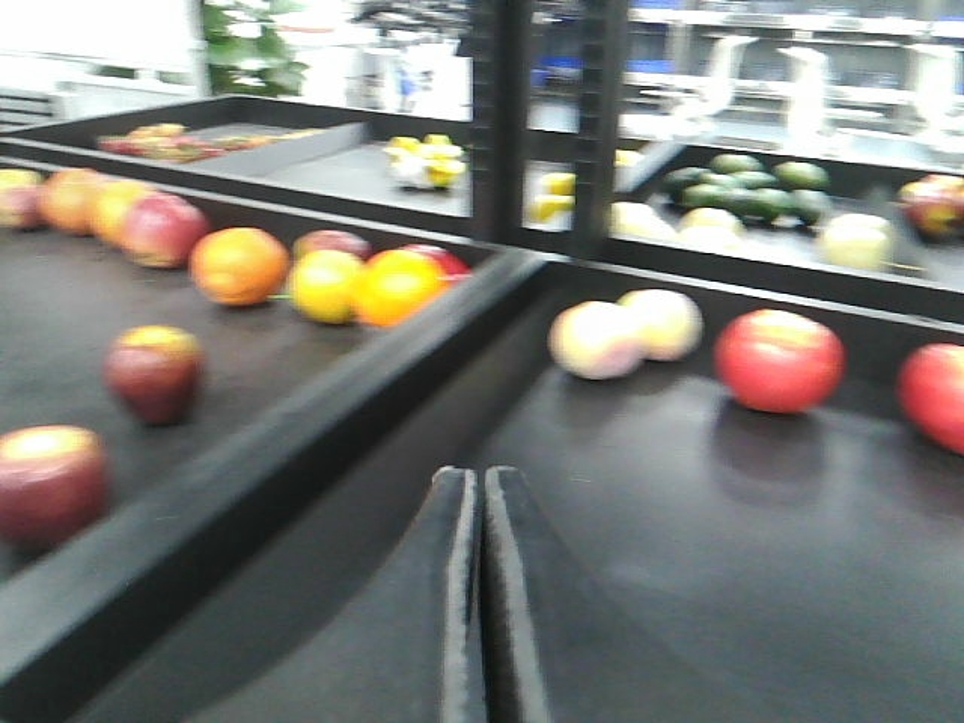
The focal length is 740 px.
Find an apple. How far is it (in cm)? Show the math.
Pixel: (152, 362)
Edge pixels: (153, 326), (153, 424)
Apparent size = 424 − 326 = 98 px
Actual size ≈ 8.2 cm
Distance = focal length × actual size ÷ apparent size = 740 × 8.2 ÷ 98 = 61.9 cm
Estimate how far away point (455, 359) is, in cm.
68.2
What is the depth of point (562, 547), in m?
0.092
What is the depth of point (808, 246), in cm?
116.4
